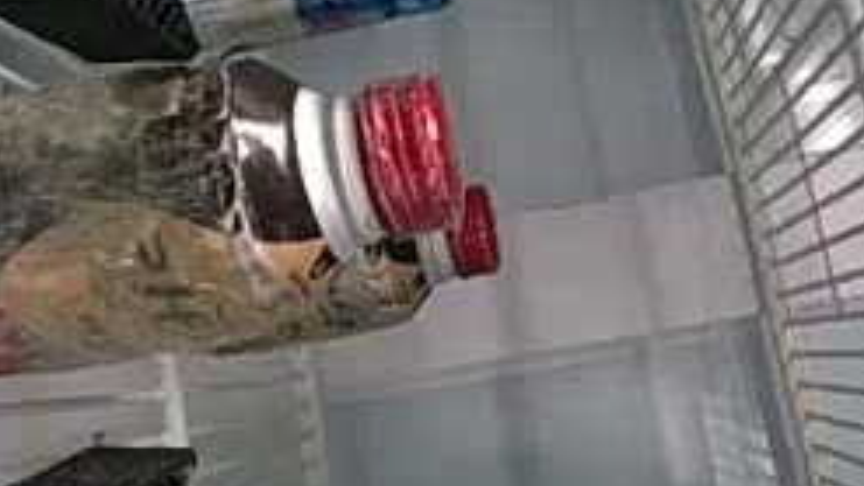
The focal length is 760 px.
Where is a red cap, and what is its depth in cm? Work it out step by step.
Position in the image: (407, 131)
Endpoints: (396, 78), (422, 233)
Apparent span = √((422 − 396)² + (233 − 78)²) = 157 px
True span ≈ 3.5 cm
Depth = focal length × true span ÷ apparent span = 760 × 3.5 ÷ 157 = 16.9 cm
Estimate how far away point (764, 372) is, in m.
0.448
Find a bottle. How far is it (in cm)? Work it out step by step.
Position in the image: (113, 215)
Endpoints: (147, 64), (189, 347)
Apparent span = √((189 − 147)² + (347 − 64)²) = 286 px
True span ≈ 6.5 cm
Depth = focal length × true span ÷ apparent span = 760 × 6.5 ÷ 286 = 17.3 cm
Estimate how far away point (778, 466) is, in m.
0.441
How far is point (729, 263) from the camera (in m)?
0.440
